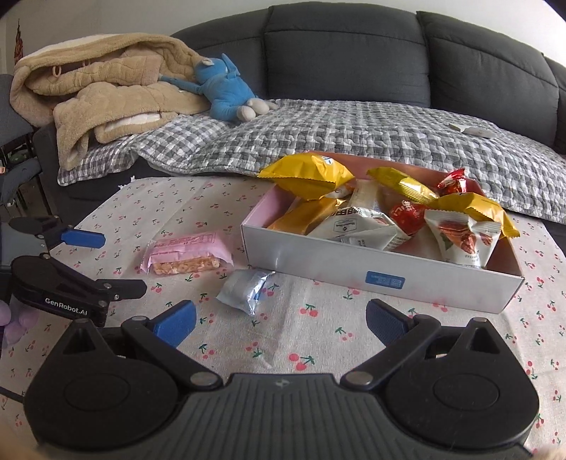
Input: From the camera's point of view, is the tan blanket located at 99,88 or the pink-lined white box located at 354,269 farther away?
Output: the tan blanket
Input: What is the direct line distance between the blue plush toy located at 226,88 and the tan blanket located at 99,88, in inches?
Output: roughly 15.9 in
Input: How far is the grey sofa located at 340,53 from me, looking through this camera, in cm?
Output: roughly 68.3 cm
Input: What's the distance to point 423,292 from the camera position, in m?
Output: roughly 0.190 m
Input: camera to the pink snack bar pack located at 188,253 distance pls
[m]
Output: roughly 0.241 m
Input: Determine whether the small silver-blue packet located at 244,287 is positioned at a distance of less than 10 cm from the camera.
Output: no
